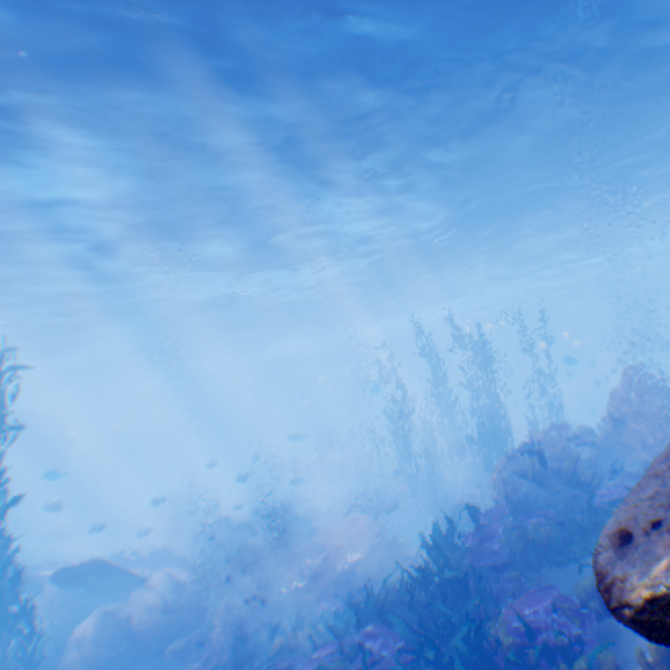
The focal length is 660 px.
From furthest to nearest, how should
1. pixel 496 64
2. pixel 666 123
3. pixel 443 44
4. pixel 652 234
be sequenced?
pixel 652 234
pixel 666 123
pixel 496 64
pixel 443 44

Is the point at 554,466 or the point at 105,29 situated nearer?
the point at 105,29

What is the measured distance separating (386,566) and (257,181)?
12226 mm

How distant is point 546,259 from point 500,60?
3040 centimetres

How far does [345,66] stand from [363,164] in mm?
6451

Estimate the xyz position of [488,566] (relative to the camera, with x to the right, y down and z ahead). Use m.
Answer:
(2.62, 3.77, 11.02)

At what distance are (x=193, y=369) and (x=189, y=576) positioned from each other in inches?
2044

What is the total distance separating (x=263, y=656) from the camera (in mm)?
16893

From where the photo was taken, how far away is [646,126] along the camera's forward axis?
21227mm

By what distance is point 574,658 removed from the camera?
765 cm

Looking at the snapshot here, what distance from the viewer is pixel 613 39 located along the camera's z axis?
1501cm

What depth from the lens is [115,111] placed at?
52.5 feet

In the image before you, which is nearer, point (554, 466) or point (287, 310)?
point (554, 466)

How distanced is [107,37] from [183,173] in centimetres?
711

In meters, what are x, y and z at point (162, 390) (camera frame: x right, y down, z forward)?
(-19.52, 5.97, 85.71)

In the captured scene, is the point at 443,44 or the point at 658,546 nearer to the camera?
the point at 658,546

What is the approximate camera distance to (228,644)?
16.8 meters

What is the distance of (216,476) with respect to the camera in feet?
207

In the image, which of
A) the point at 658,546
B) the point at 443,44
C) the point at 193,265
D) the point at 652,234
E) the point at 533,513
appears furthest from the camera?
the point at 652,234

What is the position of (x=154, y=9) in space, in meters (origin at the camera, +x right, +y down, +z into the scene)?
(-3.21, -6.04, 12.32)

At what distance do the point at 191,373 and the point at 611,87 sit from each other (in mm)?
61381

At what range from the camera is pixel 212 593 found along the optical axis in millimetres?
25143

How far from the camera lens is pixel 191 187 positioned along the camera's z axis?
841 inches
